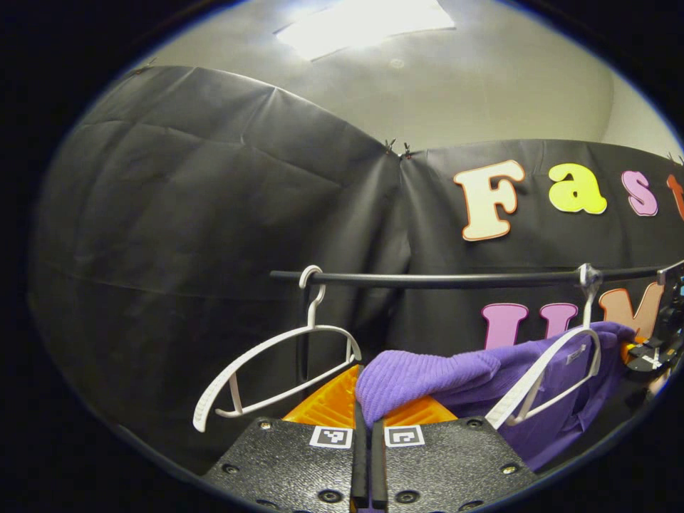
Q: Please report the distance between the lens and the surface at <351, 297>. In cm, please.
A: 63.1 cm from the camera.
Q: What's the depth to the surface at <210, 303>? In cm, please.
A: 38.9 cm, roughly.
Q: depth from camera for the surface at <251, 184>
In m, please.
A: It's about 0.480 m away.
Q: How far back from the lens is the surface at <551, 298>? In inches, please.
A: Around 17.8 in.
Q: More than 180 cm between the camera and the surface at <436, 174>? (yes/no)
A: No.
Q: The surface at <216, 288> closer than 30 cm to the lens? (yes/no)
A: No.
